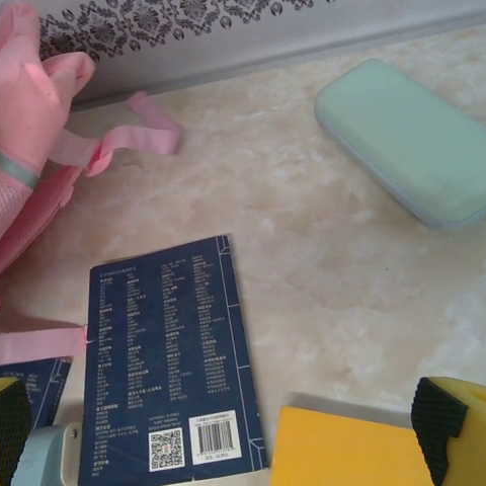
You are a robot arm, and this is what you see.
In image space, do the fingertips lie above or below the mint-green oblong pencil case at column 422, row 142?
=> The fingertips appear below the mint-green oblong pencil case at column 422, row 142 in the camera image.
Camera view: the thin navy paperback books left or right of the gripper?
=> Left, no doubt.
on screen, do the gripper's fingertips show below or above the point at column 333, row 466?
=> The gripper's fingertips appear above the point at column 333, row 466 in the 2D image.
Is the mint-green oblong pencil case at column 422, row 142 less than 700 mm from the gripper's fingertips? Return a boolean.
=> True
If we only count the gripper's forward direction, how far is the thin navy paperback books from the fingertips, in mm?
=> Roughly 173 mm.
